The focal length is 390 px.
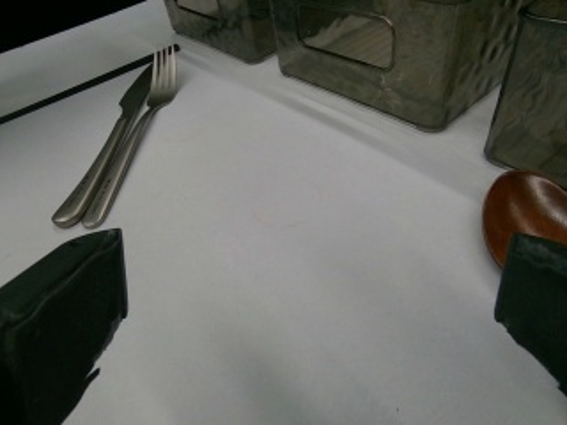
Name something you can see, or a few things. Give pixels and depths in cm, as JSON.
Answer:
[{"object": "wooden spoon", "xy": [537, 213], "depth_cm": 16.4}]

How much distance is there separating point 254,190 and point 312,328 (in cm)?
9.4

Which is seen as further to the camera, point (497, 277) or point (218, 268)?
point (218, 268)

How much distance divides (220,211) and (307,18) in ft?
0.501

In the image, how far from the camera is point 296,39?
0.919 ft

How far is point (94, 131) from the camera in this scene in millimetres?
301

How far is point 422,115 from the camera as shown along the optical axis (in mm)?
235

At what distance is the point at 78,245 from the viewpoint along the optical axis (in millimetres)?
76

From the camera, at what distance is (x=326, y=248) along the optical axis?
188 millimetres

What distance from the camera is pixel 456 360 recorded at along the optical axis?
0.143 m

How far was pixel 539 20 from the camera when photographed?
0.160 m

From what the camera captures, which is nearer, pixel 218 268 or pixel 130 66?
pixel 218 268

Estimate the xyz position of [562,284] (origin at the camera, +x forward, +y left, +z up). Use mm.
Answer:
(70, -50, -13)

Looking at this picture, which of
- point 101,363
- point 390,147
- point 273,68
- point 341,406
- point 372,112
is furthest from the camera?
point 273,68

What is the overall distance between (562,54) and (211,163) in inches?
7.35

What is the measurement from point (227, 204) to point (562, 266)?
17.1cm

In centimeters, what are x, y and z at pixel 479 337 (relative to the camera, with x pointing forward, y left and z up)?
(14.8, -7.4, -4.7)

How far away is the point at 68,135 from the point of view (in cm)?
30.3
